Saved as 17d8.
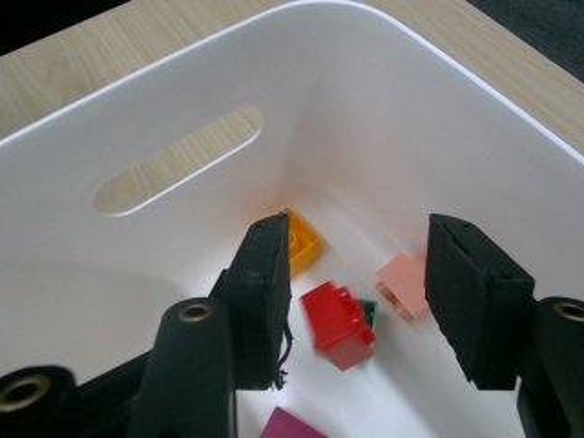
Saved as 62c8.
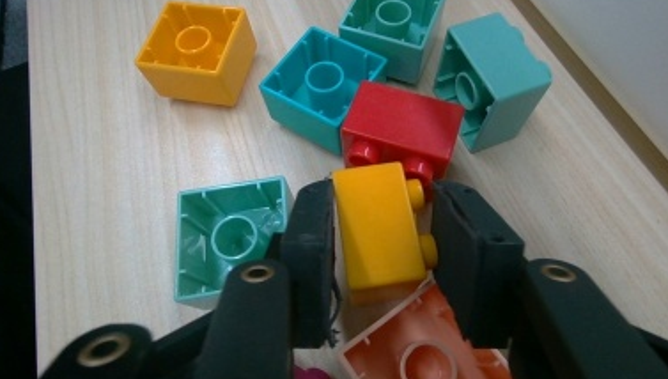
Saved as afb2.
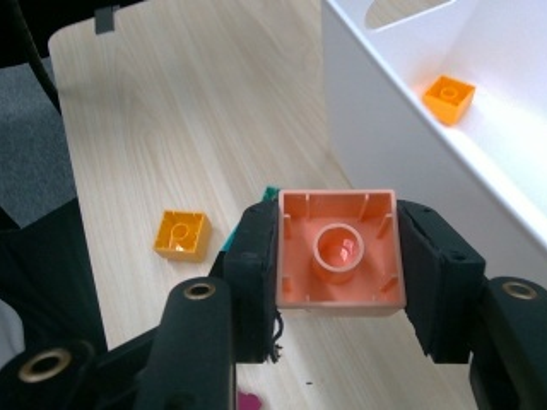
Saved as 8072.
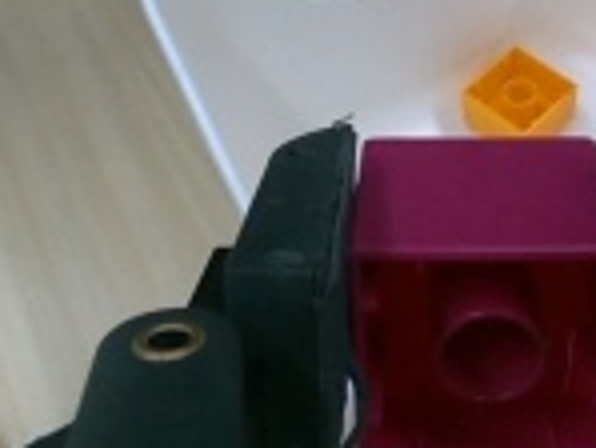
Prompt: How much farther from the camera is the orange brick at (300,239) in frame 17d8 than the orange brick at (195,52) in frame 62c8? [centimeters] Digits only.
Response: 10.5

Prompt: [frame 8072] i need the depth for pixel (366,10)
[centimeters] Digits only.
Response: 27.9

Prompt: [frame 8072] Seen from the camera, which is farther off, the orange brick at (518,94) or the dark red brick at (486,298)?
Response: orange brick

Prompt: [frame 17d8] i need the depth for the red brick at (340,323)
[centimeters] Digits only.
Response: 18.7

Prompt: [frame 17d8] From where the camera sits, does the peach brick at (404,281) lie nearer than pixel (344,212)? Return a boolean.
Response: true

